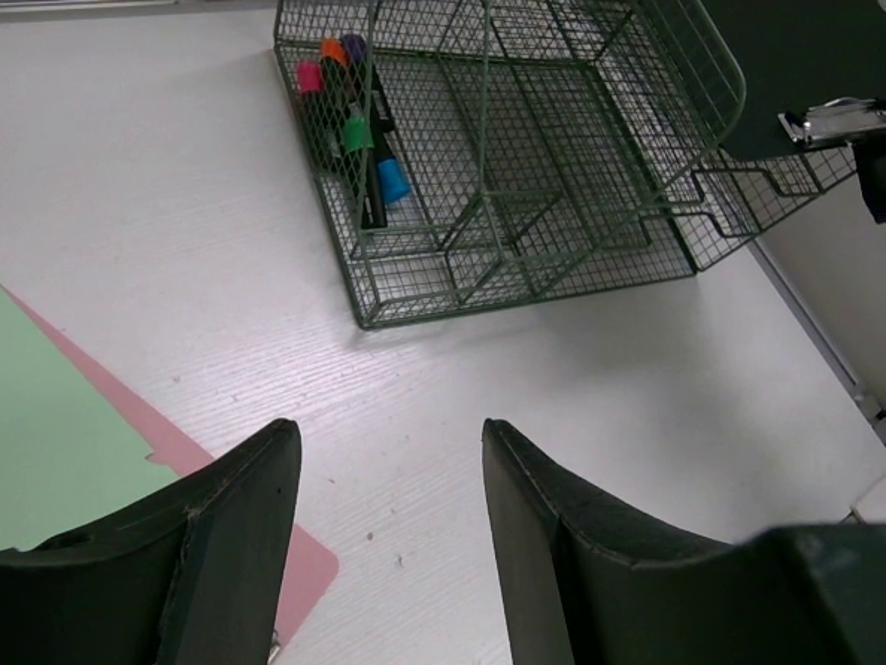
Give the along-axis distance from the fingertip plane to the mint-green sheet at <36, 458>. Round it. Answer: approx. 4 inches
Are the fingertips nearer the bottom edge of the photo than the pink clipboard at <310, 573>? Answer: no
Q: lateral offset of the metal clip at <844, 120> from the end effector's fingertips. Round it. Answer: right: 12 inches
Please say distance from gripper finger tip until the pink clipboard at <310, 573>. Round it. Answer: approx. 11 inches
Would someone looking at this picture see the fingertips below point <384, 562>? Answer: no
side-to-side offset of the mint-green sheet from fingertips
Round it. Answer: left: 9 inches
